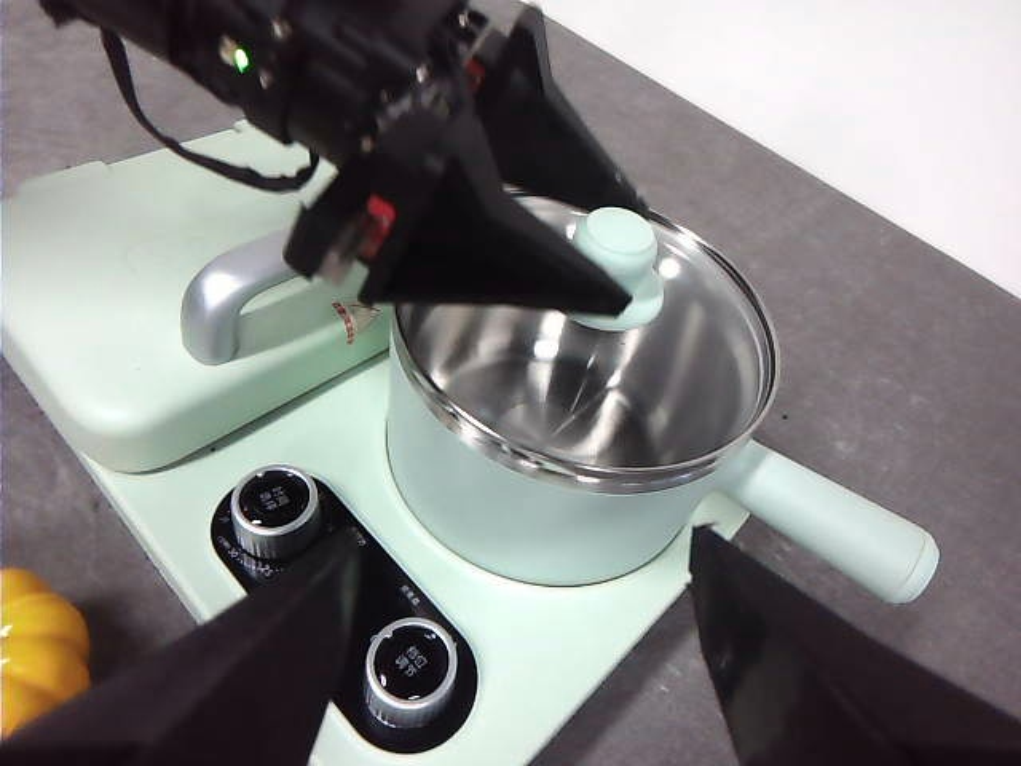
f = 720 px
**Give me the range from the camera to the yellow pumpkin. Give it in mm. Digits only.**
266

